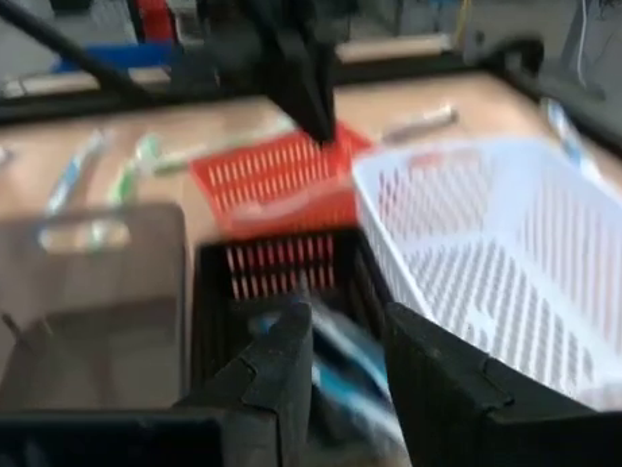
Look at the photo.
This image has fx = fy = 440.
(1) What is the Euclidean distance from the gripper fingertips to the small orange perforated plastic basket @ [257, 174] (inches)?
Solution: 11.6 in
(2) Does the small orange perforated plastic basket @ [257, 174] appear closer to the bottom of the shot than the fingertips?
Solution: No
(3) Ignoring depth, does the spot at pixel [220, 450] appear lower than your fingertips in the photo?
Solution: Yes
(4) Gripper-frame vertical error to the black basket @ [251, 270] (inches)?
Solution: Down by 2.7 in
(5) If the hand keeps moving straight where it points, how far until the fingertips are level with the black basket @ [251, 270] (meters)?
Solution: 0.183 m
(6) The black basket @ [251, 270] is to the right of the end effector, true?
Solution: No
